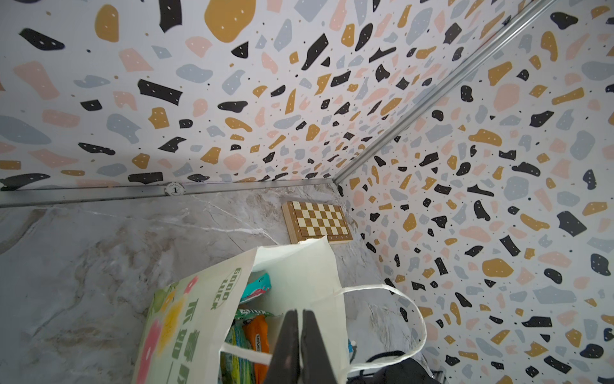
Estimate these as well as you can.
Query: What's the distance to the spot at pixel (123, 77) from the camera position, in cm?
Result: roughly 26.5 centimetres
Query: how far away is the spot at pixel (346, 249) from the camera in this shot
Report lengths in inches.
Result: roughly 28.1 inches
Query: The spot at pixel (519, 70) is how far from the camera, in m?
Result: roughly 0.552 metres
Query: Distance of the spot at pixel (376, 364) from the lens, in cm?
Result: roughly 28.3 centimetres
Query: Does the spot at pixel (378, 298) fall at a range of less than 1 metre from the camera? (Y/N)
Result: Y
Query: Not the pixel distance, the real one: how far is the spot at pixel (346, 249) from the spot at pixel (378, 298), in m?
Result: roughly 0.178 metres
